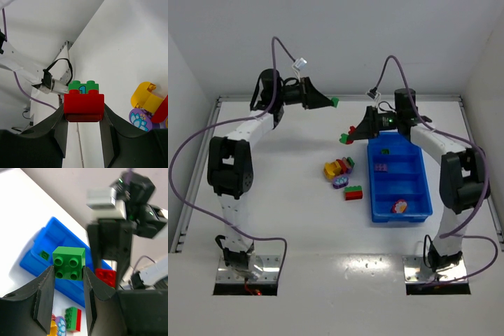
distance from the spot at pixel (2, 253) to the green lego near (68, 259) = 31.1 cm
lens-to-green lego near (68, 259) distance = 13.8 cm
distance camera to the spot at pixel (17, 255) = 39.7 cm
